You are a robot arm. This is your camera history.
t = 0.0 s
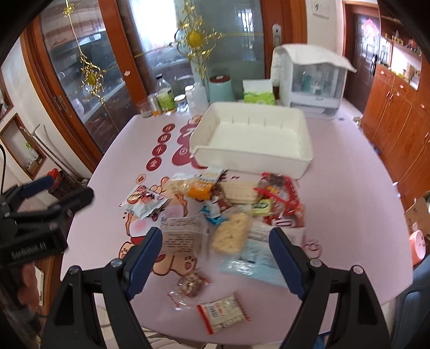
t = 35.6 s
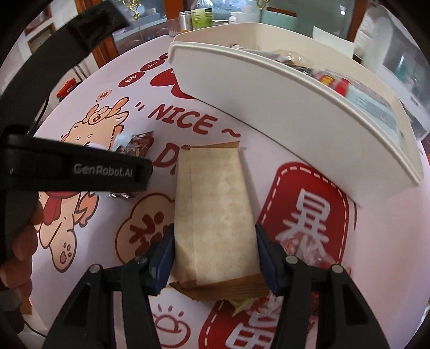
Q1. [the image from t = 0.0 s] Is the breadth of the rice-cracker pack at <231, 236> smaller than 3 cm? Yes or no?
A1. no

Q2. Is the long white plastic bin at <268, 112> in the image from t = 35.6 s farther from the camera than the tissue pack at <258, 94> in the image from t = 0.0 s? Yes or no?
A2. no

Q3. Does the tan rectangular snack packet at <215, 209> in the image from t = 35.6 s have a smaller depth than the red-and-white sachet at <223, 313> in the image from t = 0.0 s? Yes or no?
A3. yes

